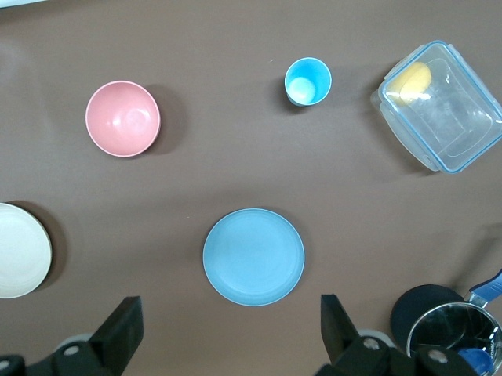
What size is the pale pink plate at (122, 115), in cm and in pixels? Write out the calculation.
Real size ≈ 13.2 cm
Opposite edges: (96, 92), (149, 145)
Size in the image = √((149 - 96)² + (145 - 92)²) = 75 px
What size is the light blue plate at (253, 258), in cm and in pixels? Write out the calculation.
Real size ≈ 20.2 cm
Opposite edges: (203, 257), (303, 257)
Size in the image = 303 - 203 = 100 px
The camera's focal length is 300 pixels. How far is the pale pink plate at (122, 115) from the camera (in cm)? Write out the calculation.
Depth = focal length × real size / size in the image = 300 × 13.2 / 75 = 52.8 cm
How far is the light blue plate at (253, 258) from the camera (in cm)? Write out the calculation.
Depth = focal length × real size / size in the image = 300 × 20.2 / 100 = 60.6 cm
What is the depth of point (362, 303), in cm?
62.2
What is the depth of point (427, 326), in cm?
57.9
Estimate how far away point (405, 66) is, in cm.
50.5
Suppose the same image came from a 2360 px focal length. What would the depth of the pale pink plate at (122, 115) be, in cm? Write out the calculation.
Depth = focal length × real size / size in the image = 2360 × 13.2 / 75 = 415.4 cm
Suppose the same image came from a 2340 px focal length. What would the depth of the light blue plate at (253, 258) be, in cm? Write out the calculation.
Depth = focal length × real size / size in the image = 2340 × 20.2 / 100 = 472.7 cm
